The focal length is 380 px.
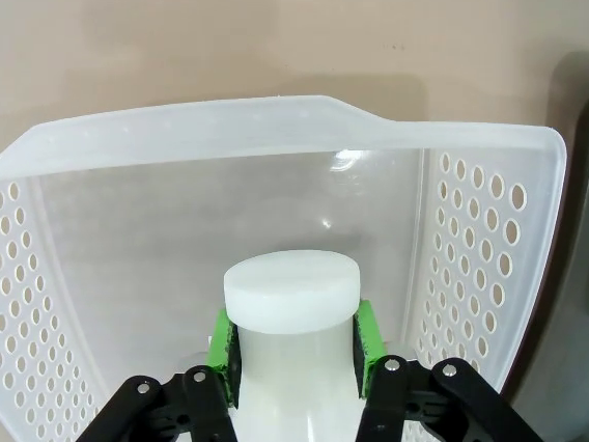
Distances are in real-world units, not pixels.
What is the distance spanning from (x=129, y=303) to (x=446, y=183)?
15.7 centimetres

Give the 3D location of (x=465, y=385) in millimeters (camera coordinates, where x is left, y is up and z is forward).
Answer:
(-50, -48, 96)

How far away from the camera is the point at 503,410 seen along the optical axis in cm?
8.4

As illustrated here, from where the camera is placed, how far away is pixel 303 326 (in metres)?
0.123

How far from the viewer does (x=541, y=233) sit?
0.319 ft

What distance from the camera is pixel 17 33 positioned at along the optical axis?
0.393 ft

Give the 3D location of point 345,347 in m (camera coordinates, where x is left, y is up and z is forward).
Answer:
(-0.019, -0.046, 0.131)

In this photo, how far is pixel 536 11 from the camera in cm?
13.8

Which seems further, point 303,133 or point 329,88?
point 329,88

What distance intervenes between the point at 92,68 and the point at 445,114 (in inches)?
5.98

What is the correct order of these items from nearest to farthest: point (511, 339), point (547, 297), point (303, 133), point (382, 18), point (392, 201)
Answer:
point (303, 133) < point (511, 339) < point (382, 18) < point (392, 201) < point (547, 297)

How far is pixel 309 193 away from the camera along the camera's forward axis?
6.25 inches

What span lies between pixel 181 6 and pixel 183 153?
0.297 ft

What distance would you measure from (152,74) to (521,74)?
0.166m

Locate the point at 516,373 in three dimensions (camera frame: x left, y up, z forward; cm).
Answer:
(-15.6, -10.5, 21.6)

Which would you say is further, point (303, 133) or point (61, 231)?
point (61, 231)

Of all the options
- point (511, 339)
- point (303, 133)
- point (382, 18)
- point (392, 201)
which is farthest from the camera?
point (392, 201)

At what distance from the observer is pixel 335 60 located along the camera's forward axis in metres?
0.142

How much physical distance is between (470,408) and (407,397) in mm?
19

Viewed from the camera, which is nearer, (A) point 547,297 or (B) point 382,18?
(B) point 382,18

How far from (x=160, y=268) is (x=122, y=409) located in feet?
0.275

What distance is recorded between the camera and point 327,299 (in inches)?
4.94

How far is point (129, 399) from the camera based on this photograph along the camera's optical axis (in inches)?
3.62
